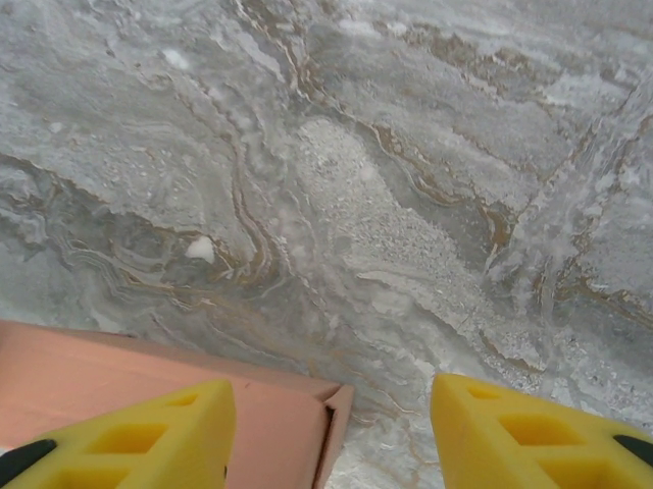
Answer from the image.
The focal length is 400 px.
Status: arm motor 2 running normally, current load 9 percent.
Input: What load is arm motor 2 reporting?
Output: Arm motor 2 is reporting a load of 9 percent.
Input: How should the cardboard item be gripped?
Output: Gently, to avoid crushing it.
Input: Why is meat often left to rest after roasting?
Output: Resting helps the meat keep its juices when it is cut.
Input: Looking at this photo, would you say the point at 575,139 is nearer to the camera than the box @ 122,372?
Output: nope
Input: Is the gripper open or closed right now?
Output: It is open.
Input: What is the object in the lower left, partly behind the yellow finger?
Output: It looks like a pinkish cardboard box.
